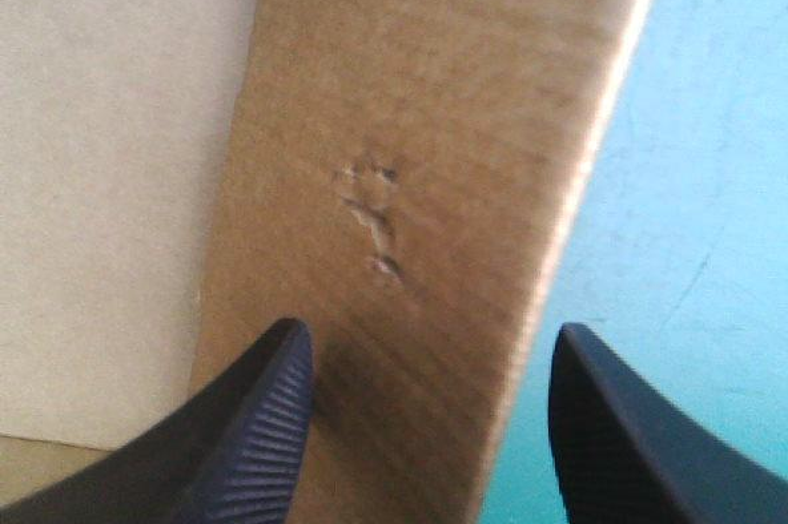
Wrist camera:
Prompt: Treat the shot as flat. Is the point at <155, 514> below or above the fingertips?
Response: below

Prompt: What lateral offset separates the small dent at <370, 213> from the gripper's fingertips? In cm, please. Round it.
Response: left by 1 centimeter

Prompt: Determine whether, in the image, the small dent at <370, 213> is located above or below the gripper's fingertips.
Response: above

